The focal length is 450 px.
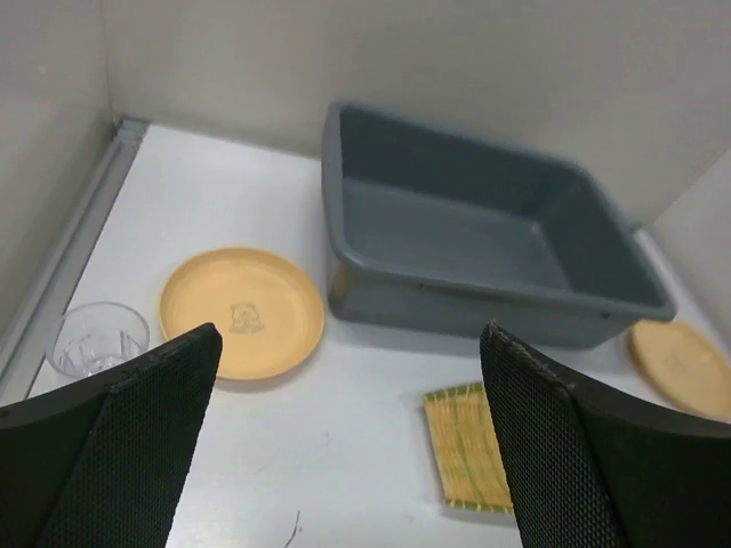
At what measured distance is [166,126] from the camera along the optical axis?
0.757 metres

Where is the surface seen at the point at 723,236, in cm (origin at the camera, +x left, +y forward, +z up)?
(-73.6, 91.2, 8.5)

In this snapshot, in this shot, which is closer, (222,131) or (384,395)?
(384,395)

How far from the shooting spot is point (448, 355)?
620mm

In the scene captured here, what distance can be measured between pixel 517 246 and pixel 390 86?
36.9cm

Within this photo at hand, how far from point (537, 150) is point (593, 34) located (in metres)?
0.196

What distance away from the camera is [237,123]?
2.590 feet

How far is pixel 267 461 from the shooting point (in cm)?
45.8

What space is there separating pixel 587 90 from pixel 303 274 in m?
0.605

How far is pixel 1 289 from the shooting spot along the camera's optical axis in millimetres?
470

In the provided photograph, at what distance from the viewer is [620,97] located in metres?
0.799

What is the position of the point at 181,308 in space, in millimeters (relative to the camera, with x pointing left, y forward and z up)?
(219, 532, -36)

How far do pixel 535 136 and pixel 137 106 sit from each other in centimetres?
71.6

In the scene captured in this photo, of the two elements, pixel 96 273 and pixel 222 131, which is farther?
pixel 222 131

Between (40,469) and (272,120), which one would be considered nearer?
(40,469)

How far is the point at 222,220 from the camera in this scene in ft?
2.130

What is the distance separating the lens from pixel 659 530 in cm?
6.2
